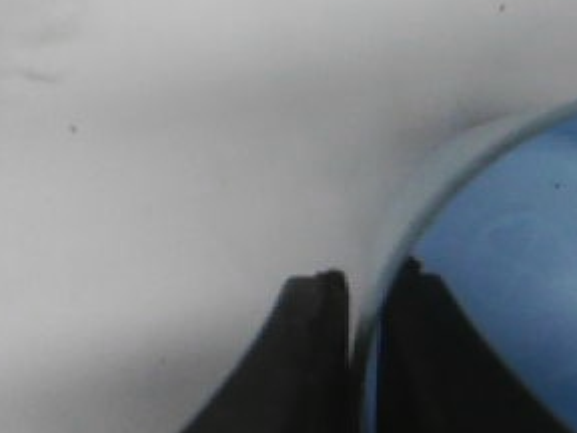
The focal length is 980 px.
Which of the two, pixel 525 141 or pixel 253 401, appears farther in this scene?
pixel 525 141

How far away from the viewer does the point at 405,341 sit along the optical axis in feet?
0.338

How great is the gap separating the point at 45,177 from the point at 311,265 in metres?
0.055

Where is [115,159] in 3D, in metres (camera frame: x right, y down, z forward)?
(-0.034, -0.011, 0.197)

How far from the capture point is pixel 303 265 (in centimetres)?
19.9

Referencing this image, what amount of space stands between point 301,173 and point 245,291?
26 mm

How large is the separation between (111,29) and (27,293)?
5.4cm

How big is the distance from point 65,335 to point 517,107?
0.331 ft

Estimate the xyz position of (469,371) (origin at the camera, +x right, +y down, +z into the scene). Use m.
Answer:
(0.017, 0.015, 0.095)

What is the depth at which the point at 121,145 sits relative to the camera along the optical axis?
0.197m

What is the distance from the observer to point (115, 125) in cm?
19.7

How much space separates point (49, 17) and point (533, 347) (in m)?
0.116

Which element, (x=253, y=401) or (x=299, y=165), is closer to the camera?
(x=253, y=401)

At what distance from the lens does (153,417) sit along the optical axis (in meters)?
0.199

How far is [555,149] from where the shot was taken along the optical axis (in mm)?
191

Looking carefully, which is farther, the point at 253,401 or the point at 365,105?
the point at 365,105

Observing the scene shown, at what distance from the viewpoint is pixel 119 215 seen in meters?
0.198

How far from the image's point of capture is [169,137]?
0.648ft

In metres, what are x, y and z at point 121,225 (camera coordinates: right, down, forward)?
(-0.033, 0.002, 0.198)

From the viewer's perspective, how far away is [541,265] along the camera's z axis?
195mm

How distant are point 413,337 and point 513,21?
0.112m
